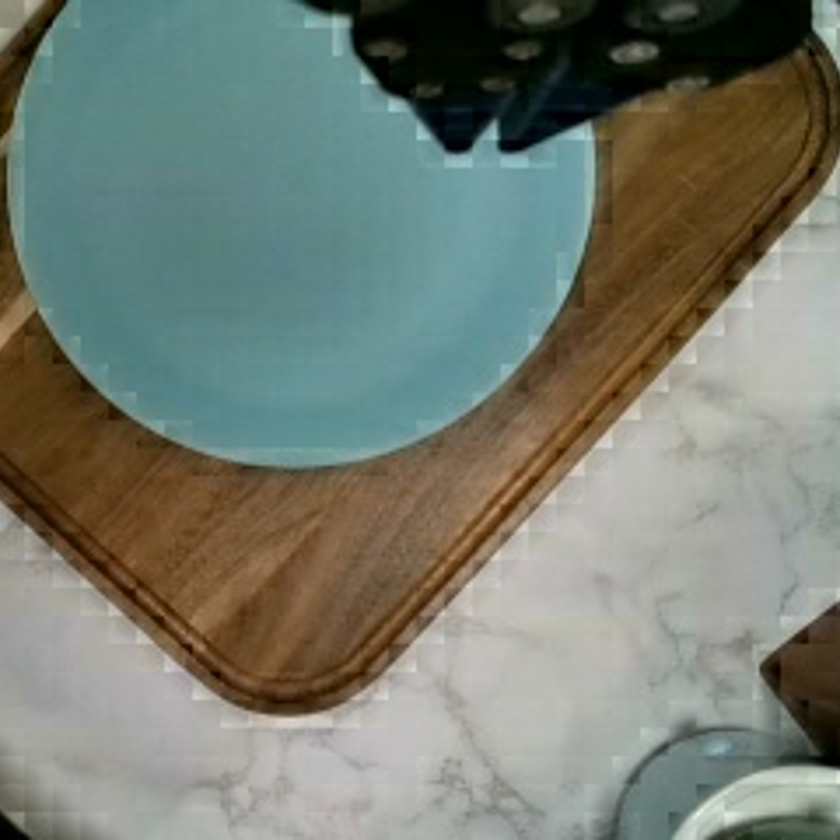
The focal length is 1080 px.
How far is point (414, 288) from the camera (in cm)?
47.4
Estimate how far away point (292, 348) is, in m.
0.48
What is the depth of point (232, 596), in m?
0.48
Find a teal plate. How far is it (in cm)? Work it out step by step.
Position in the image: (302, 274)
Edges: (18, 123), (525, 351)
Apparent span = √((525 − 18)² + (351 − 123)²) = 556 px
Physical span ≈ 24.2 cm
Depth = focal length × physical span ÷ apparent span = 1080 × 24.2 ÷ 556 = 47.0 cm
